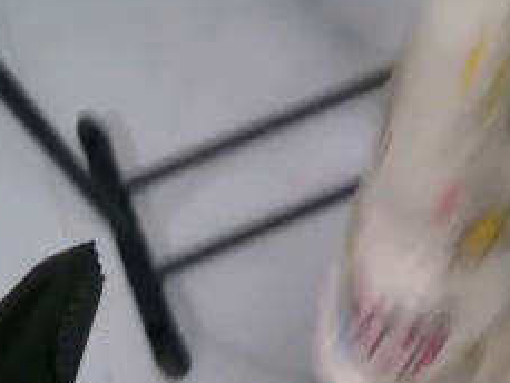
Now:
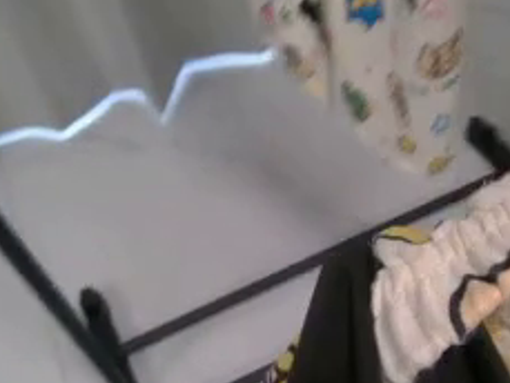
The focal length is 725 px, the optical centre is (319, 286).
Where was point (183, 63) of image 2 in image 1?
out of view
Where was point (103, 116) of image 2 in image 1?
out of view
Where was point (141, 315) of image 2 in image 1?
[145, 147]
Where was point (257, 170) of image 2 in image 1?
out of view
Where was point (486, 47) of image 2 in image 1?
out of view
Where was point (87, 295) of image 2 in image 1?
[85, 123]
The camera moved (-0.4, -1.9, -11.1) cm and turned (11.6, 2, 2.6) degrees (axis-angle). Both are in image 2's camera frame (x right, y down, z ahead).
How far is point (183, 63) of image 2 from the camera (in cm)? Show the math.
In image 1: out of view, so can't triangulate
Estimated depth: about 137.0 cm
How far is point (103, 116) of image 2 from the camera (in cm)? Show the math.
In image 1: out of view, so can't triangulate
Estimated depth: about 136.0 cm
